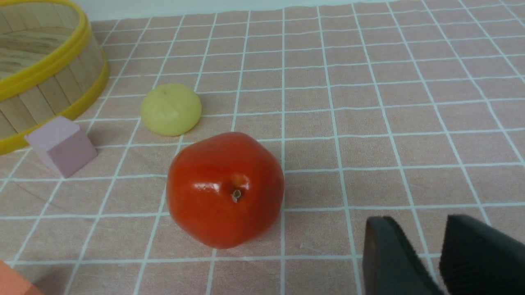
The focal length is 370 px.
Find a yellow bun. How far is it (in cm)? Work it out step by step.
Location: (171, 109)
Opposite edges: (140, 110), (202, 110)
Apparent size = 202 - 140 = 62 px
True size: about 5.5 cm
Distance = focal length * true size / apparent size = 370 * 5.5 / 62 = 32.8 cm
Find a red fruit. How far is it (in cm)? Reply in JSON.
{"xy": [225, 190], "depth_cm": 21.7}
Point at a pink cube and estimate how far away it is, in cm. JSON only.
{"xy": [62, 145], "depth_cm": 31.0}
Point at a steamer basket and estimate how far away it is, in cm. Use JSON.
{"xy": [51, 67], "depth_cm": 35.0}
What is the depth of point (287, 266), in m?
0.255
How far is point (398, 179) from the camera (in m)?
0.302
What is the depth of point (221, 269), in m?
0.257
